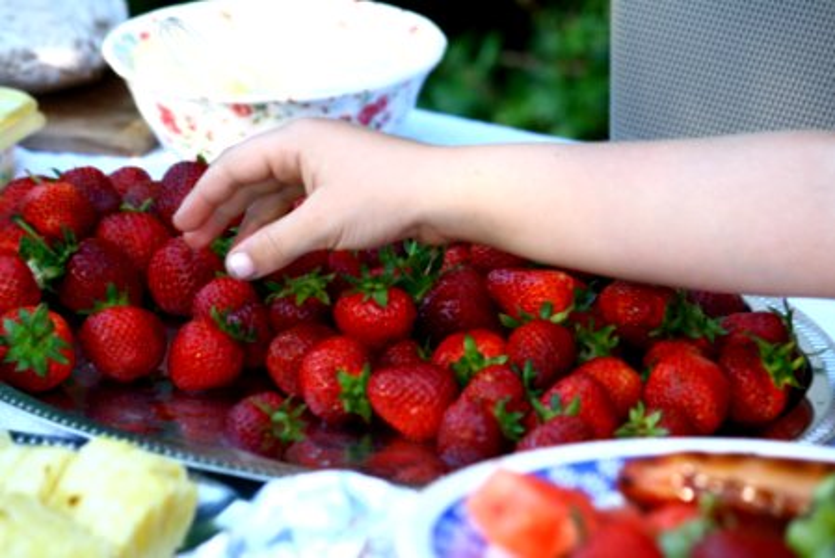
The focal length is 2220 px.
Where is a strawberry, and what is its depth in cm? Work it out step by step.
Pixel: (530, 291)
Endpoints: (488, 289), (573, 292)
Apparent span = √((573 − 488)² + (292 − 289)²) = 85 px
Real span ≈ 3.7 cm
Depth = focal length × real span / apparent span = 2220 × 3.7 / 85 = 96.6 cm
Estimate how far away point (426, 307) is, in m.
0.97
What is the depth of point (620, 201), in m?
0.94
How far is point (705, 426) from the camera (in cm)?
89.7
